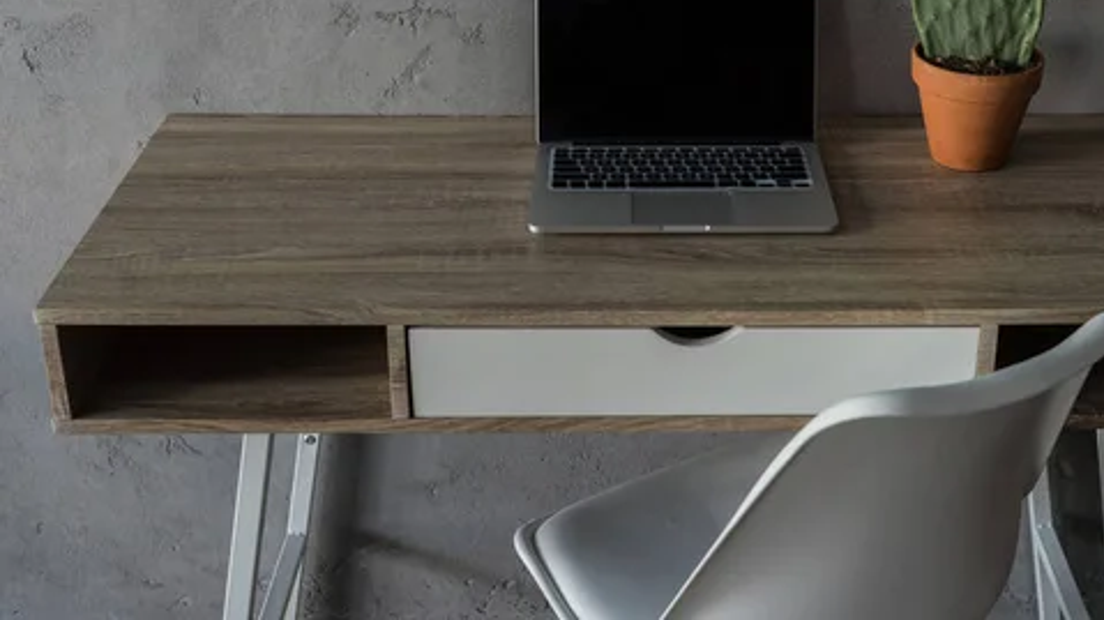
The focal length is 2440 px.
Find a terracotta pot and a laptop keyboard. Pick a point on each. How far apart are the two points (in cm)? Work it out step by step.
Terracotta pot: pixel (973, 114), depth ~ 248.7 cm
Laptop keyboard: pixel (678, 167), depth ~ 251.9 cm
Gap in the image plane ~ 30.5 cm
Depth gap = 251.9 - 248.7 = 3.2 cm
Total distance = sqrt(gap in the image plane**2 + depth gap**2) = sqrt(30.5**2 + 3.2**2) = 30.7 cm
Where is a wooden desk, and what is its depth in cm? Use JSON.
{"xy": [452, 245], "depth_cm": 235.6}
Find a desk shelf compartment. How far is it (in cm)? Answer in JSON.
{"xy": [217, 376], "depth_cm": 237.3}
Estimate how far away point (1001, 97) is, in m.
2.47
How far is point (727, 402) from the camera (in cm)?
230.5
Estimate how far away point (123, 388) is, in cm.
234.4
